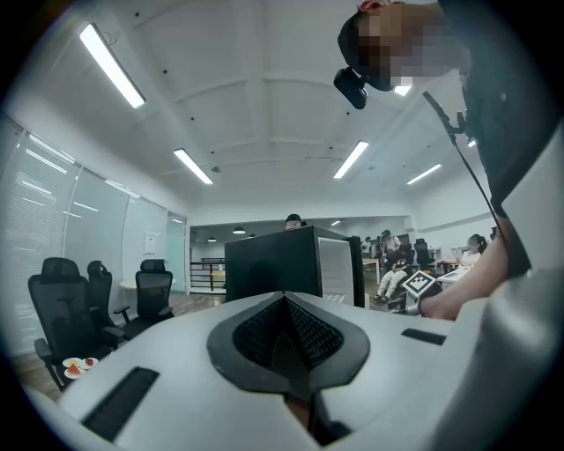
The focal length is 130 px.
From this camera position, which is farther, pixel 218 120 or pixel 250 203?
pixel 250 203

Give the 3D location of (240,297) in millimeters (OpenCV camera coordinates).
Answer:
(-130, 213, 378)

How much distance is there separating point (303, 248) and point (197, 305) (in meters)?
3.576

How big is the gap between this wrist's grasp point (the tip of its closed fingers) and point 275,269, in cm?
20.2

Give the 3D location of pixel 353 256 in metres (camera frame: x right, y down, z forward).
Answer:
(0.327, 0.129, 0.562)

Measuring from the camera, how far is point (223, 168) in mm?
3538

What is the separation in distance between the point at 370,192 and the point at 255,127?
4081 mm

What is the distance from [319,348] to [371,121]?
3633mm

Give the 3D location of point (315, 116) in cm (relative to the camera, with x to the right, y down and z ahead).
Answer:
(66.6, -227.0, 219.8)

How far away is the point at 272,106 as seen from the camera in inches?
77.66

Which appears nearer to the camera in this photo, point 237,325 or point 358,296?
point 237,325

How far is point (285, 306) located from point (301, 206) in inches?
151.97

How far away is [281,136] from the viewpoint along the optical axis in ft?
8.975

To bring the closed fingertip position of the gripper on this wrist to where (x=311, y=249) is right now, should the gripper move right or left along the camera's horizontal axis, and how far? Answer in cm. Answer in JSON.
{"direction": "right", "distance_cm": 5.0}

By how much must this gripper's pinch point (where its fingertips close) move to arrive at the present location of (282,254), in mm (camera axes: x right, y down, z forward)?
(-7, 5, 188)

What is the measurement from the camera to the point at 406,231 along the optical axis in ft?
13.342

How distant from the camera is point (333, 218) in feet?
13.099

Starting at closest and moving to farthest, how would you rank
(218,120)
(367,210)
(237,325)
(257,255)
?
(237,325) < (257,255) < (218,120) < (367,210)

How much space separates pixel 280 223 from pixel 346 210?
2118mm

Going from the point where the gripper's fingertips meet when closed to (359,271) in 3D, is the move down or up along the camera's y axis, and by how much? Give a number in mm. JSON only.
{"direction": "down", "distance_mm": 144}

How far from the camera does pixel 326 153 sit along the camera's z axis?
3.231 meters

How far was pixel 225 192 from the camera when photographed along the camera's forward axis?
3.884m

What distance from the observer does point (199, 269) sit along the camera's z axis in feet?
12.495

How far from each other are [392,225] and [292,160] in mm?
4287

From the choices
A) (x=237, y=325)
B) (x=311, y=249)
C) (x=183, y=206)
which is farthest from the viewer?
(x=183, y=206)

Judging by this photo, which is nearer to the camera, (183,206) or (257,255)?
(257,255)

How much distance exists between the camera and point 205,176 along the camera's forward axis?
2.546 meters
